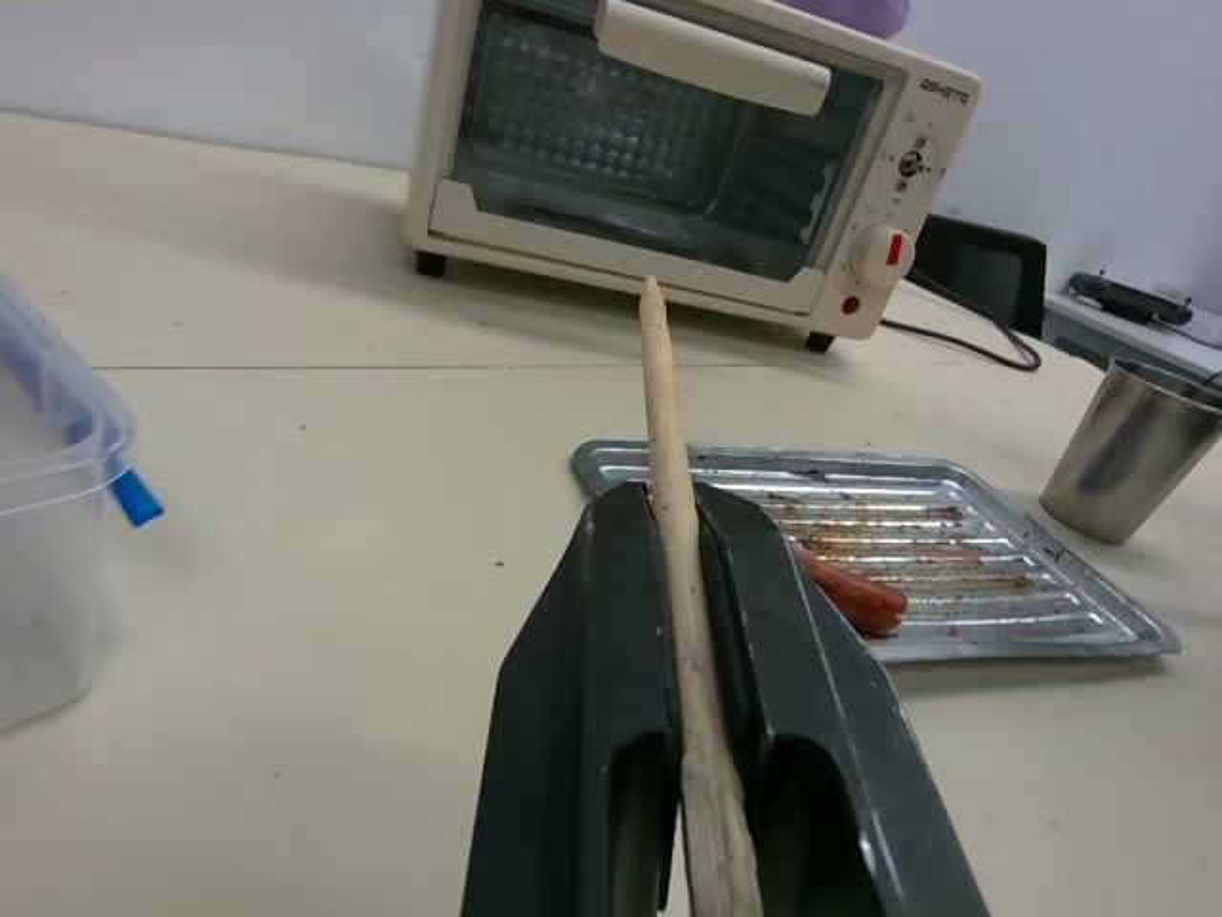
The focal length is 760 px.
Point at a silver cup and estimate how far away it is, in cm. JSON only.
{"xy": [1152, 421], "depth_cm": 36.9}
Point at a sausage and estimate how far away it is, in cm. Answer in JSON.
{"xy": [871, 606], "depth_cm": 24.4}
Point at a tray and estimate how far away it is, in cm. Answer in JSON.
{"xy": [995, 587], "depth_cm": 30.7}
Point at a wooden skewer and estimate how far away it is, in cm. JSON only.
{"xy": [722, 887], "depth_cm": 5.8}
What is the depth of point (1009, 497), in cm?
40.4
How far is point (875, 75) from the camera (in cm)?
43.9
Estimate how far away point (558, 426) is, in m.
0.326
